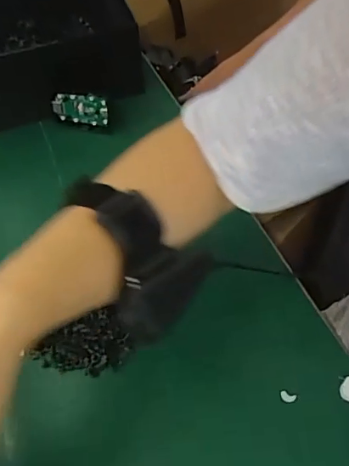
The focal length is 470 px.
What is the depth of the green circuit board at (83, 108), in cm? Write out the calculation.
Endpoints: (52, 110), (108, 110)
Physical span ≈ 6.2 cm
Apparent span = 108 - 52 = 56 px
Depth = focal length × physical span / apparent span = 470 × 6.2 / 56 = 52.0 cm
